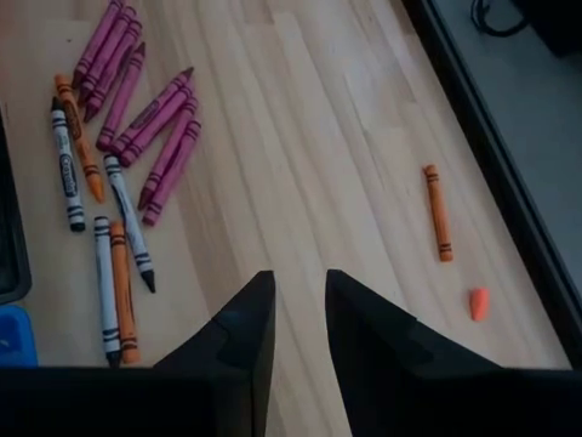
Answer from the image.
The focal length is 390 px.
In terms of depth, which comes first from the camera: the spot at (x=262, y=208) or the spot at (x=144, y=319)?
The spot at (x=144, y=319)

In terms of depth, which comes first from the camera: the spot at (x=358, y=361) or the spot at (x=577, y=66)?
The spot at (x=358, y=361)

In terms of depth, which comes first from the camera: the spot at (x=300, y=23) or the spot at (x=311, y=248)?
The spot at (x=311, y=248)

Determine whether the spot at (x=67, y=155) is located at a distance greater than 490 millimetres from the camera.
No

